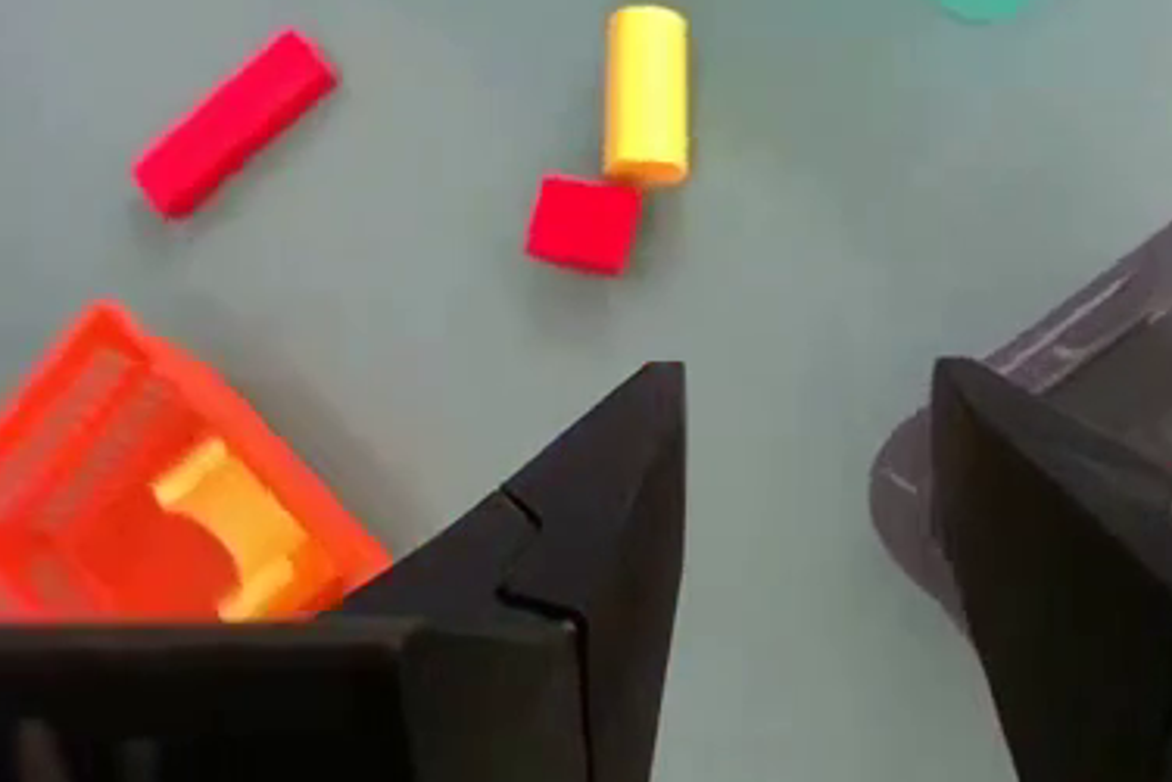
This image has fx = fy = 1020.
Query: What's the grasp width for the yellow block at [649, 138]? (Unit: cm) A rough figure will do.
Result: 3 cm.
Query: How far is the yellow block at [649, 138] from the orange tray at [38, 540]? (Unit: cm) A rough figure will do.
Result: 28 cm.
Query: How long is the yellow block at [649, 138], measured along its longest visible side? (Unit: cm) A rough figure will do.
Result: 7 cm.
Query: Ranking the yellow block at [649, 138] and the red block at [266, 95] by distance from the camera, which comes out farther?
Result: The red block.
